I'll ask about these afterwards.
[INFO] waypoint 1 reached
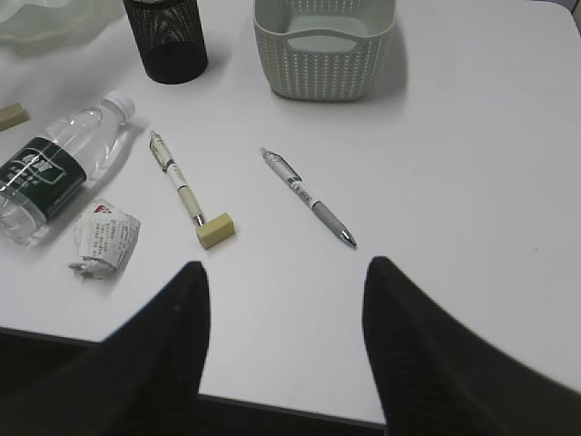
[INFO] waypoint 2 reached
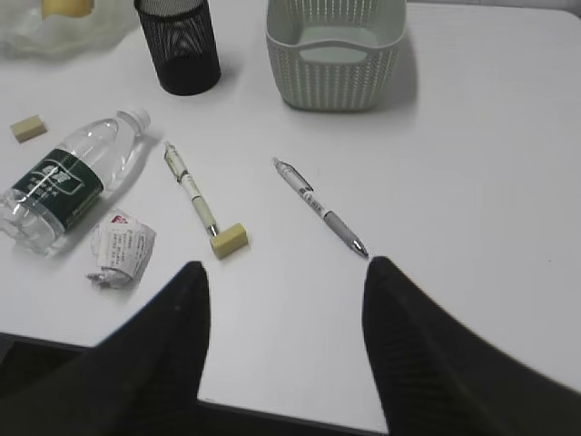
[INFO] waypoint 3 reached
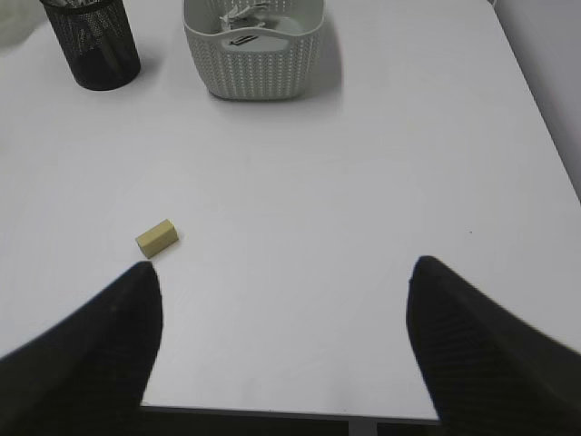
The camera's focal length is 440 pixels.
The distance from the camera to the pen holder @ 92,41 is 470 millimeters.
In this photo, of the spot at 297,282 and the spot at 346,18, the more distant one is the spot at 346,18.
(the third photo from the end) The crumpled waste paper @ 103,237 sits 365 millimeters from the camera.
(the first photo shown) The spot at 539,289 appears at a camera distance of 365 millimeters.
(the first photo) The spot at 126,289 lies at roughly 370 millimeters from the camera.
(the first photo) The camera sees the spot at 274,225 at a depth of 405 millimeters.
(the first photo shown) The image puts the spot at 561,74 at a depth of 526 millimeters.
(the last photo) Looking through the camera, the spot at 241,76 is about 467 millimeters away.
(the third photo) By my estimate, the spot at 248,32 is 438 millimeters from the camera.
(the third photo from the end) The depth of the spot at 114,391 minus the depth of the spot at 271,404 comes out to -250 millimeters.
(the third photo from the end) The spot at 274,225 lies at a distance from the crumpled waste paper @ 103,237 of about 144 millimeters.
